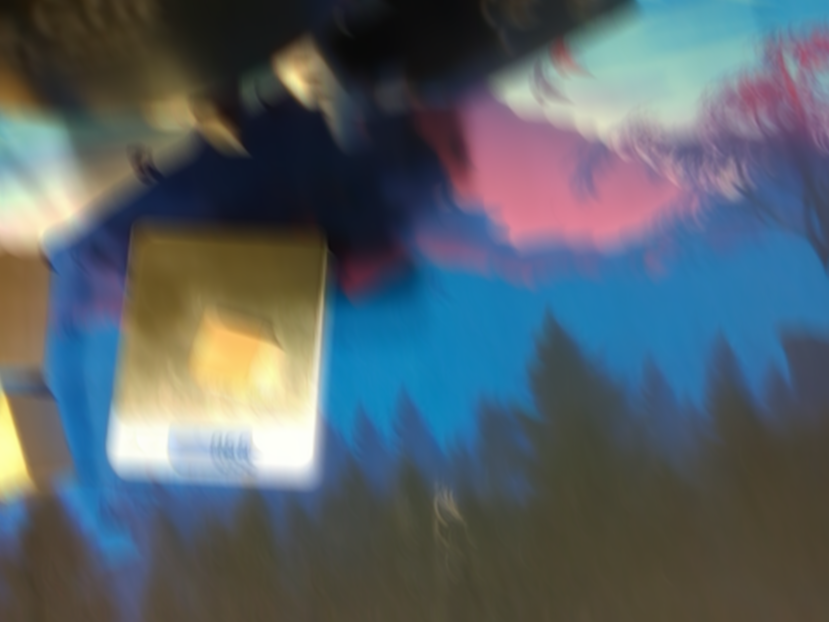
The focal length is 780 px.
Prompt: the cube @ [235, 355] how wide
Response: ~0.032 metres

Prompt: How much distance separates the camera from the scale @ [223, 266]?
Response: ~0.415 metres

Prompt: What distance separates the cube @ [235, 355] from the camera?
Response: ~0.371 metres

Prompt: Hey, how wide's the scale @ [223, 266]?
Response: ~0.105 metres

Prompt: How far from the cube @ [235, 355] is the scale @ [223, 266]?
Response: ~0.064 metres

